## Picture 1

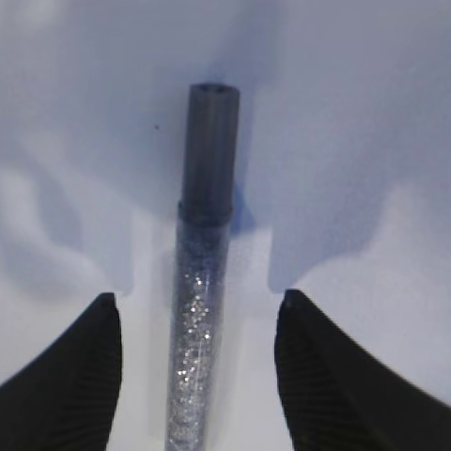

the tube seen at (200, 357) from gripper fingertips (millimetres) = 25
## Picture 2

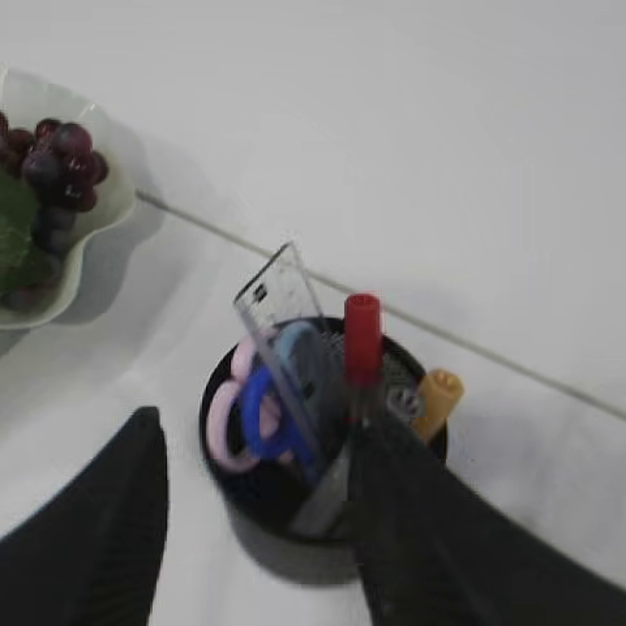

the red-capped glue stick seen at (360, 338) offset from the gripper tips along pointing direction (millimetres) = 77
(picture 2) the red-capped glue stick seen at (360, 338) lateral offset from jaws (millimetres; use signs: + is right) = 34
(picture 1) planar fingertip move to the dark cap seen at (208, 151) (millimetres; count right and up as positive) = (3, 40)
